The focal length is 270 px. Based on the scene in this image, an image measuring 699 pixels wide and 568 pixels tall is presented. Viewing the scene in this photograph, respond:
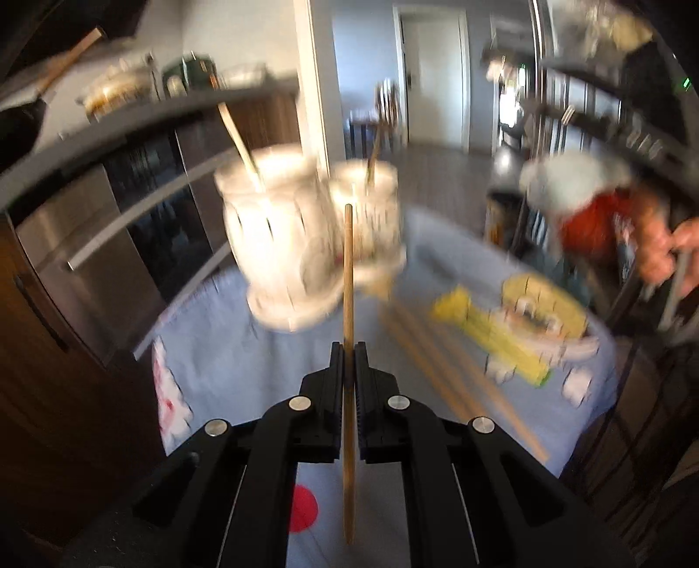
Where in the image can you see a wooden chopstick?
(347, 270)

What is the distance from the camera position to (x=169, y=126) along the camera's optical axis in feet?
1.438

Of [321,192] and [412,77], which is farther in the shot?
[412,77]

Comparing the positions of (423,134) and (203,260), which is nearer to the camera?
(203,260)

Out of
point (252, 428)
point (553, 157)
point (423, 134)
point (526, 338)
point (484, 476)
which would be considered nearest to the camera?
point (484, 476)

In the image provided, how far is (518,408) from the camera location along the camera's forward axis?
0.169m

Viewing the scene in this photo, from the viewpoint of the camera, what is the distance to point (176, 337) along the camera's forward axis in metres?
0.240

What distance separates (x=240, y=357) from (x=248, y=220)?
12.5 centimetres

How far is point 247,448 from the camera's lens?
6.3 centimetres

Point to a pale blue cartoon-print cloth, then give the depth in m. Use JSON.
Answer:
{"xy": [226, 358], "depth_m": 0.226}

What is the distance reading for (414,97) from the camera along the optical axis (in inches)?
114.96

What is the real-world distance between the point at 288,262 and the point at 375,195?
0.097 meters

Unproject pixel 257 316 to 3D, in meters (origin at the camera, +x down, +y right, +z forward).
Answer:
(0.029, -0.085, 0.247)

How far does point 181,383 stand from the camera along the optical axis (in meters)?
0.201

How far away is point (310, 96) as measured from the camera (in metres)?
0.855

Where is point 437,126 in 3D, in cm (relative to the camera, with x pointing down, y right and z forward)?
(-220.5, 124.7, 308.3)

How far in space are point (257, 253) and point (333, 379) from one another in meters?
0.132

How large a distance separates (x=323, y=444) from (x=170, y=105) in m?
0.606

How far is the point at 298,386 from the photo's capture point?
0.682 ft
